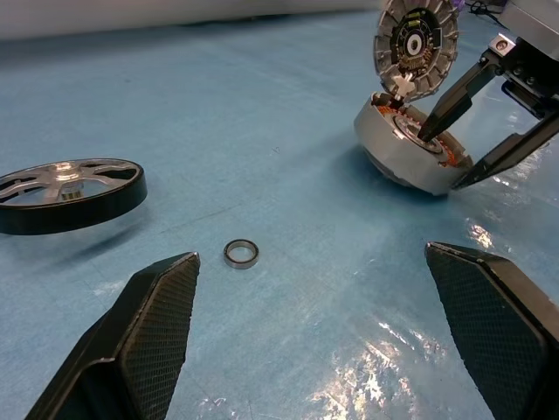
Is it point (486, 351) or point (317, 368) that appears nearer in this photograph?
point (486, 351)

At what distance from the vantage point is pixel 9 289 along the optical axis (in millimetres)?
177

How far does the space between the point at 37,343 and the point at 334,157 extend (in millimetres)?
256

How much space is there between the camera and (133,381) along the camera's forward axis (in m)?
0.063

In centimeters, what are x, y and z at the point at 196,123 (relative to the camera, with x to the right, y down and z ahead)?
(-8.2, -8.8, 34.2)

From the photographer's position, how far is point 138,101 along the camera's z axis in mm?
370

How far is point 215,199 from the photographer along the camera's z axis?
0.254 meters

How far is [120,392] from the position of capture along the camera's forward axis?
6.2 centimetres

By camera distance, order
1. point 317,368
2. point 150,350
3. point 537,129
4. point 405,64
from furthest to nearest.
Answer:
point 405,64
point 537,129
point 317,368
point 150,350

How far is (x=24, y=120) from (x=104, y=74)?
0.126 m

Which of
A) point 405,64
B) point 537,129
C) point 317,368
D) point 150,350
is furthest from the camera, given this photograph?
point 405,64

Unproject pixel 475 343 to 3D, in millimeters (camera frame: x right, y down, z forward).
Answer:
(46, 30, 79)

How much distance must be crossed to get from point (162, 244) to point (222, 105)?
217mm

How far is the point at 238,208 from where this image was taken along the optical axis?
0.248m

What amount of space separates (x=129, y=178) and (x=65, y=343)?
0.105 meters

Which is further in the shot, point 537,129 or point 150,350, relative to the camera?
point 537,129

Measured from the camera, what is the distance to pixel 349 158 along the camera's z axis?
1.053ft

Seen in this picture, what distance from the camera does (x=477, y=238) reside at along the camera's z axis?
25.5 centimetres

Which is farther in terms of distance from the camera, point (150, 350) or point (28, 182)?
point (28, 182)

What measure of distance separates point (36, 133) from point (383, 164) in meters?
0.303

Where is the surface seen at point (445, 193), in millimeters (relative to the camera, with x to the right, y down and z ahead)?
(141, -16, 292)

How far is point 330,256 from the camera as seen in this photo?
227 mm

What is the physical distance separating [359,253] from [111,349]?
19.1cm
